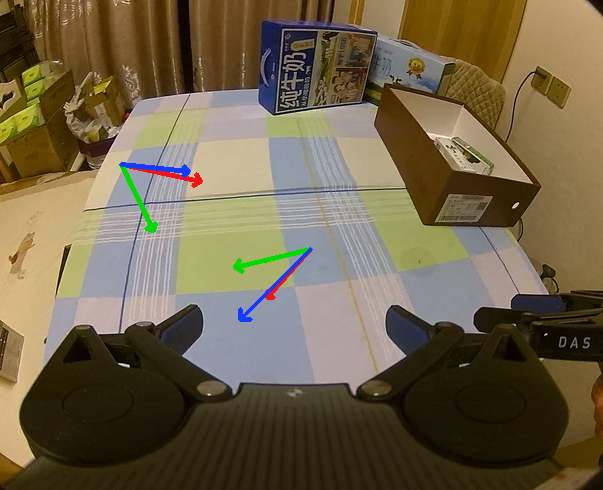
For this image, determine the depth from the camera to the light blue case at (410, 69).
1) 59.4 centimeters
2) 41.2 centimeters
1)
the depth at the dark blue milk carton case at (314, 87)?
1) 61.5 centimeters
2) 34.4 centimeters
1)
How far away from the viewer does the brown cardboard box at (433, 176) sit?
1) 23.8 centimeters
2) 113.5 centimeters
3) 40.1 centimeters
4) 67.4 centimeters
3)
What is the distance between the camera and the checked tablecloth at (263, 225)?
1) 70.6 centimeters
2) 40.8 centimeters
2)
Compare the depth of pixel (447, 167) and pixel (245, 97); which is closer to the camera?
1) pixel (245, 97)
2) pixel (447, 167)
2)
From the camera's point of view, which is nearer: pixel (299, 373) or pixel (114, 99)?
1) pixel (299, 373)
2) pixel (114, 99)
1)
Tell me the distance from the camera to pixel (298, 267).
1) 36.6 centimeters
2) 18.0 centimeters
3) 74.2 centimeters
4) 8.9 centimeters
1)
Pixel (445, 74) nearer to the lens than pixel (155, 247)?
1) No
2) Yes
1)
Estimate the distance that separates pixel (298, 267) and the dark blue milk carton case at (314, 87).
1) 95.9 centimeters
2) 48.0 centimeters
2)
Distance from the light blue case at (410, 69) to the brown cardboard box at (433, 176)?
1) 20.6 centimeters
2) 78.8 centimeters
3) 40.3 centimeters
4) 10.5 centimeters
3)
